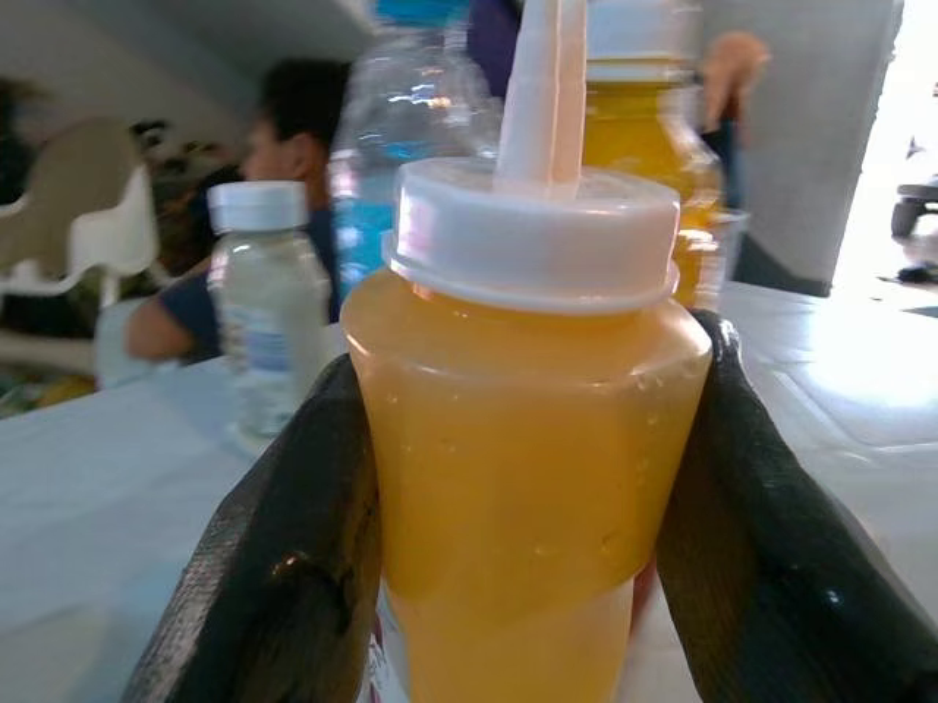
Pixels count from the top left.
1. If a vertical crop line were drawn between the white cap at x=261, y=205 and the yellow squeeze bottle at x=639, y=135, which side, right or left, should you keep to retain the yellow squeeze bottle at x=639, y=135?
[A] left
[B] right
[B]
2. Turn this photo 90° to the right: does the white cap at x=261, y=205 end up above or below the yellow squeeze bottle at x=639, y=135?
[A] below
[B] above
[B]
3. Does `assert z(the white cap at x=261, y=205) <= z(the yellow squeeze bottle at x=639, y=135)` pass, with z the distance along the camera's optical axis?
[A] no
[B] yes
[A]
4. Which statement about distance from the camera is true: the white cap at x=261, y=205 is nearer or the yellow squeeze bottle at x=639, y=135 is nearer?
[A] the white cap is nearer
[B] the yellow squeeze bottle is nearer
[B]
